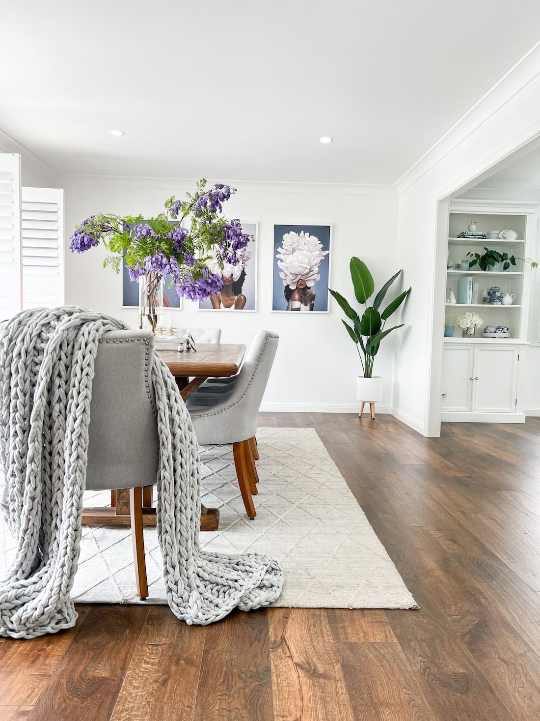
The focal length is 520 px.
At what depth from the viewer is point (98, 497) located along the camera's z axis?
2.78 meters

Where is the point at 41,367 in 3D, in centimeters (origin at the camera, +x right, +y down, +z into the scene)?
(-64, 2, 146)

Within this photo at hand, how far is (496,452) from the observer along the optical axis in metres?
3.88

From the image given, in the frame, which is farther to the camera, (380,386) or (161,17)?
(380,386)

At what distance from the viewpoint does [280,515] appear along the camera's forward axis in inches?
98.0

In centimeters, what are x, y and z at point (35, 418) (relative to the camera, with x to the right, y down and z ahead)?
(-67, 16, 147)

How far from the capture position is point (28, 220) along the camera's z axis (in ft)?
13.8

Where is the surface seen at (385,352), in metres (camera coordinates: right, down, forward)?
(1.23, -0.08, 5.53)

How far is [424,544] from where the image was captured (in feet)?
7.20

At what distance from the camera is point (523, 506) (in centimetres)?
272

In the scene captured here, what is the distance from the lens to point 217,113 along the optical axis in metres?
3.57

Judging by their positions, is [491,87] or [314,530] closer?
[314,530]

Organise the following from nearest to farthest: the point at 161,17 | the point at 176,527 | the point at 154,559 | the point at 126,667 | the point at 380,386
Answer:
the point at 126,667 → the point at 176,527 → the point at 154,559 → the point at 161,17 → the point at 380,386

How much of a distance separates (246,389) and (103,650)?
4.08ft

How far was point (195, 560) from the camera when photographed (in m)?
1.73

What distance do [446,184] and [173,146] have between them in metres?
2.25

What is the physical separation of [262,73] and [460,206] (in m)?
2.76

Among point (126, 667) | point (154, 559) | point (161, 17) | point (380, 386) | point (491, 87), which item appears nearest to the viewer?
point (126, 667)

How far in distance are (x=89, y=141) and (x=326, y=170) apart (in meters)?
2.10

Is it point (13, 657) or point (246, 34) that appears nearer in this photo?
point (13, 657)

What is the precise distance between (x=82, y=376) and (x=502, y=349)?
179 inches

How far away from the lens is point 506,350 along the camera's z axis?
505 cm

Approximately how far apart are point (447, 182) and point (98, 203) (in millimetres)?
3405
